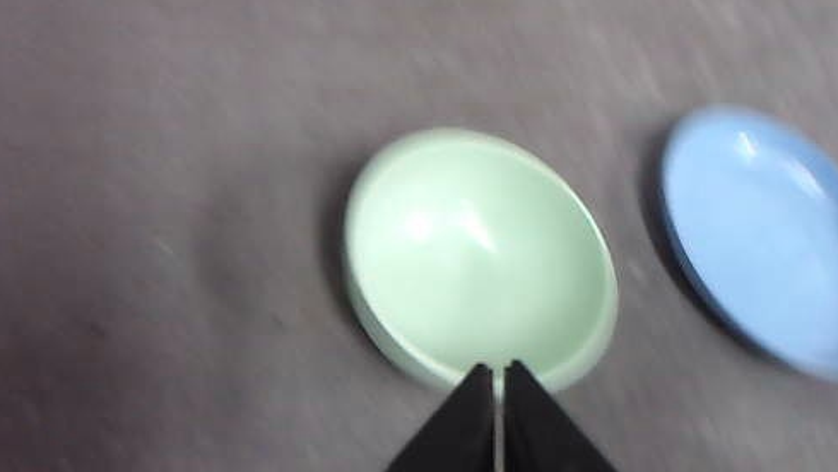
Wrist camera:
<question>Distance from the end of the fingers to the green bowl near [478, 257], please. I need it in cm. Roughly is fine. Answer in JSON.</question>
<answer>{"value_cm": 29}</answer>
